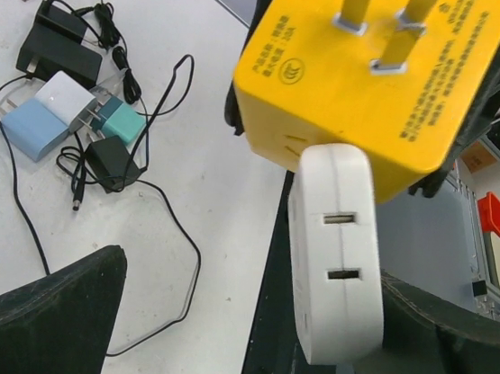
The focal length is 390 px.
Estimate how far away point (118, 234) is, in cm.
38.9
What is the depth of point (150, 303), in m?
0.381
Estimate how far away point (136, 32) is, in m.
0.511
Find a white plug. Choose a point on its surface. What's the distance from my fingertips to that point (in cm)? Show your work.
Where the fingertips would meet: at (228, 255), depth ≈ 14.9 cm
White plug: at (332, 219), depth ≈ 9.2 cm
Forward = object depth − fingertip depth = 9.2 − 14.9 = -5.7 cm
Right of the fingertips ≈ 2.7 cm
Down from the fingertips ≈ -1.5 cm
Straight-line distance = √(forward² + right² + down²) = √((-5.7)² + 2.7² + (-1.5)²) = 6.5 cm
